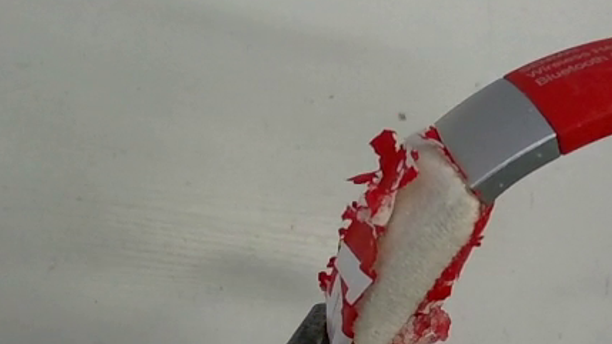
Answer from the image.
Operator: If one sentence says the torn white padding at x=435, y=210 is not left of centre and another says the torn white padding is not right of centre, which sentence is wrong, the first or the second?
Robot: The second
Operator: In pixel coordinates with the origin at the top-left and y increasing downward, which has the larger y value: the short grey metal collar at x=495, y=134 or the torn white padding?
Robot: The torn white padding
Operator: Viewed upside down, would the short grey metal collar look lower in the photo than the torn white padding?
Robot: Yes
